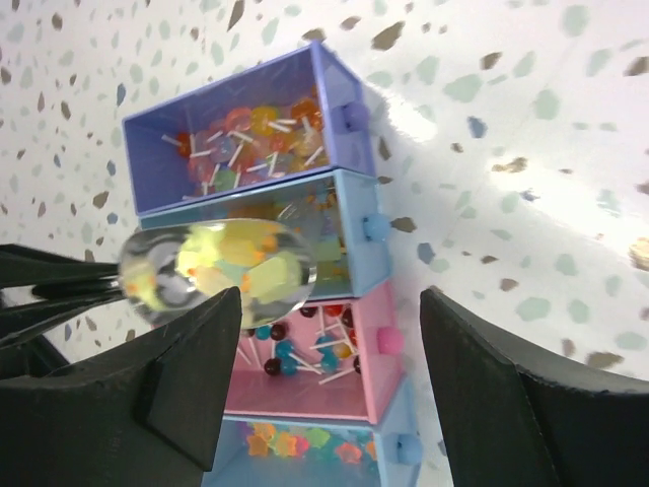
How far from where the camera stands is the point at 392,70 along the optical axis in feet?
0.930

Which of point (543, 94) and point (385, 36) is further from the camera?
point (385, 36)

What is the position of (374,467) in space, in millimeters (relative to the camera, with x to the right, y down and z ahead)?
(32, 166, 302)

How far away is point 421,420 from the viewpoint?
11.73 inches

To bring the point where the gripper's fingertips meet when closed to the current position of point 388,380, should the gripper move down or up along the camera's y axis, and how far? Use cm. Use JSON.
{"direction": "down", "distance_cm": 6.9}

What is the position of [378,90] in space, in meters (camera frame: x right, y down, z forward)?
(0.034, -0.115, 0.289)

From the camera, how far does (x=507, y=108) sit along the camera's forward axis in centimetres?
25.7

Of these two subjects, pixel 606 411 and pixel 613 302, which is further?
pixel 613 302

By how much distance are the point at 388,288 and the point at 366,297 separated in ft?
0.167

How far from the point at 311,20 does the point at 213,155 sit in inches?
5.17

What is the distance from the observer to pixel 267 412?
26.6cm

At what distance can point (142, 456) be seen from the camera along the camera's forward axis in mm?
74

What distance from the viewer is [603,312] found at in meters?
0.246

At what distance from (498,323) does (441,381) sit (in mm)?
172

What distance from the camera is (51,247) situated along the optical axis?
17.87 inches

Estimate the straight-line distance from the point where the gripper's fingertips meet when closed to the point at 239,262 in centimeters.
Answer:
7.1

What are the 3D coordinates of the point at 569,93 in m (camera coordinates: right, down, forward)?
(0.146, -0.096, 0.242)

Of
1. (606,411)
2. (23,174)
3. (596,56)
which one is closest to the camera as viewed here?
(606,411)

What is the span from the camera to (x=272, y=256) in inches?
7.89

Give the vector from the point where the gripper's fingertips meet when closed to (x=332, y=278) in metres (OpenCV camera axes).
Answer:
(0.001, 0.004, 0.153)

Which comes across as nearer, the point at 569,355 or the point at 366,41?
the point at 569,355

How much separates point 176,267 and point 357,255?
0.099 meters

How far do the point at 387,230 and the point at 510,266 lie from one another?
0.085 meters

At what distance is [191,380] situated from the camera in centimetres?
9.8

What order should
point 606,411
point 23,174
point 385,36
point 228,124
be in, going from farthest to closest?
point 23,174 → point 228,124 → point 385,36 → point 606,411

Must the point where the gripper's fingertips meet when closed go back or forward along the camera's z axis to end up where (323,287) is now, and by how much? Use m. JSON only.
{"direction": "forward", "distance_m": 0.123}

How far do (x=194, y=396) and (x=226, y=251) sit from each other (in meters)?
0.111
